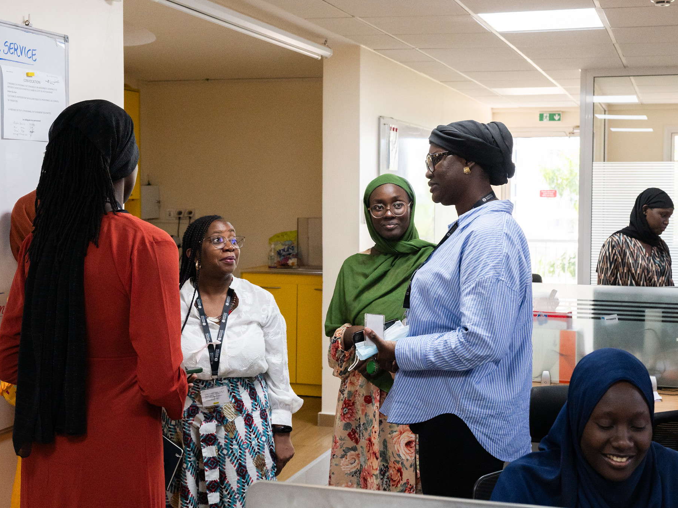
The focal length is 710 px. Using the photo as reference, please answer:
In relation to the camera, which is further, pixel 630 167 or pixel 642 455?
pixel 630 167

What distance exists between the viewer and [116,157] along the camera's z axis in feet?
5.23

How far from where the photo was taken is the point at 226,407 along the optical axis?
2251mm

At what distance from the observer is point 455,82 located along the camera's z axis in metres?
6.89

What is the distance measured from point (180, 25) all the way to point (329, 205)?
1583mm

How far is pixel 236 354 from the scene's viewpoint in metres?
2.25

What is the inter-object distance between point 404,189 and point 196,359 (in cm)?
112

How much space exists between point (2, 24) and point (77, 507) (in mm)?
1533

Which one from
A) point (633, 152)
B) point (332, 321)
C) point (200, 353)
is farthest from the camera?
point (633, 152)

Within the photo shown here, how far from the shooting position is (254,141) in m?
6.61

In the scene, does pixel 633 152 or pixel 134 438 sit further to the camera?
pixel 633 152

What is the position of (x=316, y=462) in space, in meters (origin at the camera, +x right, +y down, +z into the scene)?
(-0.14, 1.29, 4.36)

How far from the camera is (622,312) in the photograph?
11.1 ft

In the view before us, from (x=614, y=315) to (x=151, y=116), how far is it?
4.90 metres

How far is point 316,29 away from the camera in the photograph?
14.9 ft

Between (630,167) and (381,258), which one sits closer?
(381,258)

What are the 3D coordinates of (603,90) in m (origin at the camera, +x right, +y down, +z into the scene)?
(2.20, -1.37, 5.90)

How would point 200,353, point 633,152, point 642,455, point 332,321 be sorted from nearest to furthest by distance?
point 642,455, point 200,353, point 332,321, point 633,152

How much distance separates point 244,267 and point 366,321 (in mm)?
4808

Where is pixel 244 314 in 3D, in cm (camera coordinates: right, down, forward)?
(-31, 20, 237)

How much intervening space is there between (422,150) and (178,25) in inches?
109

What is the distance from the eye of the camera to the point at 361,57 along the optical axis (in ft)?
16.5

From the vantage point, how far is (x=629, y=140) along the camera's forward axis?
225 inches
